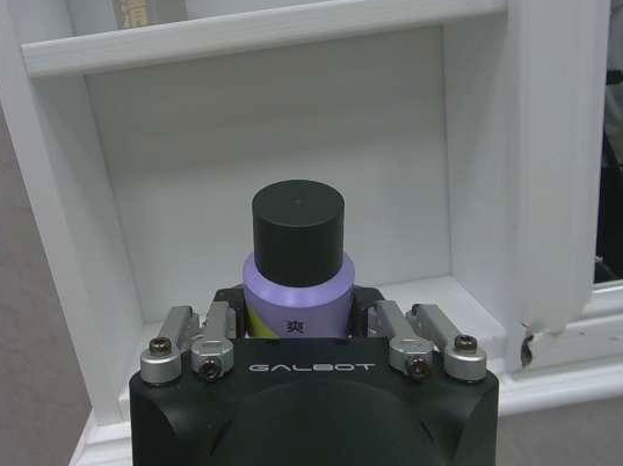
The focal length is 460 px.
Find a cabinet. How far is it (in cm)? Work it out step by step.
Location: (248, 26)
Endpoints: (27, 187), (597, 146)
Size in the image = √((597 - 27)² + (187 - 146)²) = 571 px
Real size ≈ 32.0 cm
Depth = focal length · real size / size in the image = 460 · 32.0 / 571 = 25.8 cm
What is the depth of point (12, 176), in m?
0.352
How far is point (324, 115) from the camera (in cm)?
35.2
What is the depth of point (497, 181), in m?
0.287
